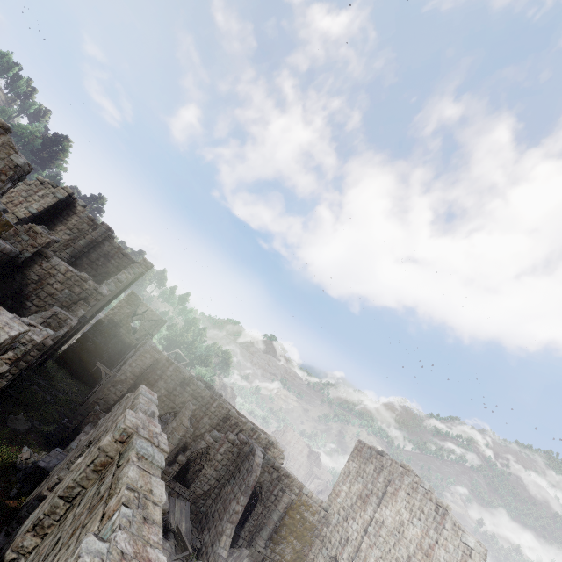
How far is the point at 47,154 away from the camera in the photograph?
168 ft

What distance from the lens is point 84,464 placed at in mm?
6121

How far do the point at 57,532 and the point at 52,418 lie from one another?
18191 millimetres

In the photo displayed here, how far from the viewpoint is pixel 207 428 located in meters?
24.1

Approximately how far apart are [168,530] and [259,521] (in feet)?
25.1

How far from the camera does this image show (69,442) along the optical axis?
17.0 metres

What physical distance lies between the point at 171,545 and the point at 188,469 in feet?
26.0

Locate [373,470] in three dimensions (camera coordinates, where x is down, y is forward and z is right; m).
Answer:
(15.99, 23.75, 7.83)

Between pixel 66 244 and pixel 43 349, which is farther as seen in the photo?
pixel 66 244

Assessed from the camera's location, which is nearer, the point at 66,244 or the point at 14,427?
the point at 14,427

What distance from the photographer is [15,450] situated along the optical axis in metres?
13.9

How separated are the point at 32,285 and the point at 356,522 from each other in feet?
93.6

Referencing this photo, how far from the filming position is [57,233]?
85.5 ft

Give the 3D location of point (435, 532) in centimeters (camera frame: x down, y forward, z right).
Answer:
(1592, 1778, 975)

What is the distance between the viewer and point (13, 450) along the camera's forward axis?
13859mm

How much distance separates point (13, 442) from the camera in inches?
562

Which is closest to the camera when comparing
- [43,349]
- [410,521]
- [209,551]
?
[43,349]

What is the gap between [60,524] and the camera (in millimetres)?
5426

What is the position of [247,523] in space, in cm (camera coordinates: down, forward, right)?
(1813, 2098, -252)

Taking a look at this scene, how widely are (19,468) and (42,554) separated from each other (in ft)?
38.1

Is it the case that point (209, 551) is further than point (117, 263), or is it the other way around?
point (117, 263)

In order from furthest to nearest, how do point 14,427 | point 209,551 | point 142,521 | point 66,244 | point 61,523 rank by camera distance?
point 66,244 > point 209,551 > point 14,427 > point 61,523 > point 142,521

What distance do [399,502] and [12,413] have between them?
25.6 meters
